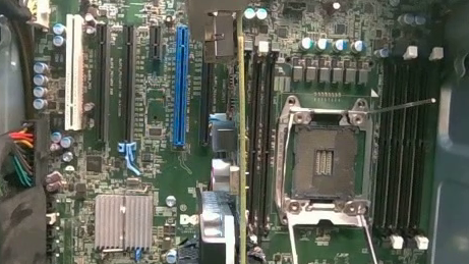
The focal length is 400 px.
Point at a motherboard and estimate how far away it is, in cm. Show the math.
Pixel: (339, 49)
Opposite edges: (51, 127), (434, 131)
Apparent size = √((434 - 51)² + (131 - 127)²) = 383 px
True size ≈ 30.6 cm
Depth = focal length × true size / apparent size = 400 × 30.6 / 383 = 32.0 cm
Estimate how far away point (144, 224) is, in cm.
31.9
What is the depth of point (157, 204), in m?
0.321
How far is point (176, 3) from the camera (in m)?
0.311
